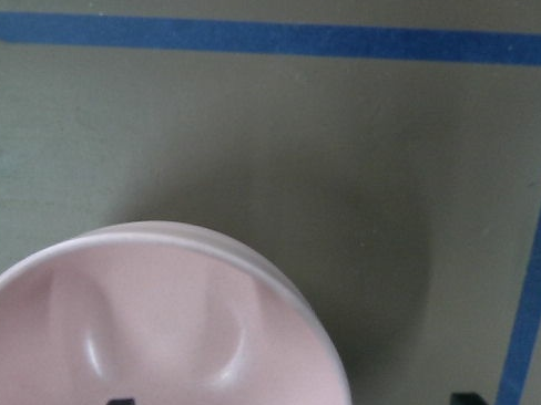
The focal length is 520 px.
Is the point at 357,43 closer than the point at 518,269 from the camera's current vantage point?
Yes

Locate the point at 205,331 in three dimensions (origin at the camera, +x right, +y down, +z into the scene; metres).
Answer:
(-0.025, 0.050, 0.198)

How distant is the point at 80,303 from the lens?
0.19 metres

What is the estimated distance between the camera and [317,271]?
19.6cm

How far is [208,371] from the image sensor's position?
203 millimetres

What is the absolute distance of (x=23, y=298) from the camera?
0.16 m

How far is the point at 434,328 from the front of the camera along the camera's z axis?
202mm

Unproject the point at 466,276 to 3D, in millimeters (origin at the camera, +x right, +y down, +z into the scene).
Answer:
(73, 28, 195)

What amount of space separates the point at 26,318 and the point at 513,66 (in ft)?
0.60

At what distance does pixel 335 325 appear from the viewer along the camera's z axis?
202 mm

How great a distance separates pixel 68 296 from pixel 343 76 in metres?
0.12

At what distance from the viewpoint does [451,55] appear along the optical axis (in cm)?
17.3

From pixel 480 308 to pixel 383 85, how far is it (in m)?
0.09

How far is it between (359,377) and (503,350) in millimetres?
57

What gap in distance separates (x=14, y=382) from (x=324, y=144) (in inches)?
5.26

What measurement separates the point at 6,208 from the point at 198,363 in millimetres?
95

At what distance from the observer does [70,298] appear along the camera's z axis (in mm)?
186

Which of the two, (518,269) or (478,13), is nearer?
(478,13)

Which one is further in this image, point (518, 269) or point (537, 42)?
point (518, 269)

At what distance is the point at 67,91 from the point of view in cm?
17.7

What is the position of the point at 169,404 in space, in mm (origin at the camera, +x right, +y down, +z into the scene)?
(-41, 82, 204)
